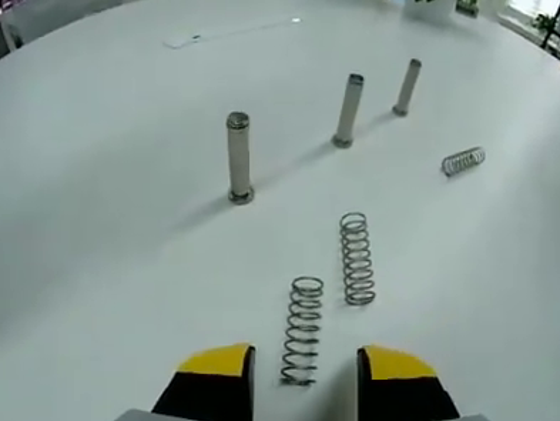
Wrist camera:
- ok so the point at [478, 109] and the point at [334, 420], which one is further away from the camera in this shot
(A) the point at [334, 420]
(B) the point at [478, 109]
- (B) the point at [478, 109]
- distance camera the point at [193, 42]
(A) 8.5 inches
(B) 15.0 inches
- (B) 15.0 inches
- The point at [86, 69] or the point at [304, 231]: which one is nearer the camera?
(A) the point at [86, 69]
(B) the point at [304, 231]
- (B) the point at [304, 231]
